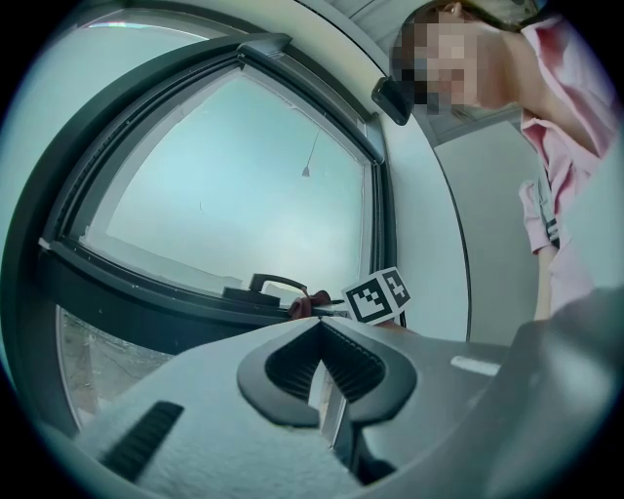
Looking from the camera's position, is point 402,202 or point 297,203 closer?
point 297,203

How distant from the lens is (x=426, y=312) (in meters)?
0.400

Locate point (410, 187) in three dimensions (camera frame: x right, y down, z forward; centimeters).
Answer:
(43.8, -27.2, 58.2)

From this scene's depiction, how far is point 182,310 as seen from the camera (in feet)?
0.529

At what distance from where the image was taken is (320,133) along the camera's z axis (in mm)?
556

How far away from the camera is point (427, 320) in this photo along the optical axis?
0.389 metres

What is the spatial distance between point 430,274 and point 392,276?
1.207ft

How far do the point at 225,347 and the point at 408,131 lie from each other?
1.133m

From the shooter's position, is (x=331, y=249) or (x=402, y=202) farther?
(x=402, y=202)

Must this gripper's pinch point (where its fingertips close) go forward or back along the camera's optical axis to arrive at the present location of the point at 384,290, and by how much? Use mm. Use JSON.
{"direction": "forward", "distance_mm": 71}

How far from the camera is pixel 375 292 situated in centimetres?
18.5

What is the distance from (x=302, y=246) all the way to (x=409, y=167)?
0.671 metres

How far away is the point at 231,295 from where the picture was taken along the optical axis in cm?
24.2

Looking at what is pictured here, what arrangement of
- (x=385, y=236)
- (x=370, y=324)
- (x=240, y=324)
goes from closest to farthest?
(x=370, y=324)
(x=240, y=324)
(x=385, y=236)

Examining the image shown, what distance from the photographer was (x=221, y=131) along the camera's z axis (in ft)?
0.980

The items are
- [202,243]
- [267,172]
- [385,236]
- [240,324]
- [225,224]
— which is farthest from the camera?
[385,236]

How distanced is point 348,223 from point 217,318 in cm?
50.6

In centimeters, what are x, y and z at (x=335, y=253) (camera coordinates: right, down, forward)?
(6.9, 2.4, 49.2)

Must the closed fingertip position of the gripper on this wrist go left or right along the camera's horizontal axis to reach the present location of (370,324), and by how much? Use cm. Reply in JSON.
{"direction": "right", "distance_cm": 6.6}

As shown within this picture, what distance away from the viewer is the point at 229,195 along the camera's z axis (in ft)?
0.993

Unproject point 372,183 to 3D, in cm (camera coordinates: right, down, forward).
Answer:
(27.9, -30.6, 65.7)

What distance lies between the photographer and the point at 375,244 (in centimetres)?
54.9

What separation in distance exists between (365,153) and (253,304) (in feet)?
2.559

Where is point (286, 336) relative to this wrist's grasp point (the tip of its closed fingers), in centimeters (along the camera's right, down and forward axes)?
(-2.5, 0.0, -3.1)

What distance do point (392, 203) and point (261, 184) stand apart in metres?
0.557

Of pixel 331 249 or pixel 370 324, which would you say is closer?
pixel 370 324

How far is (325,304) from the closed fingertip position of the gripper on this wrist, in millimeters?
182
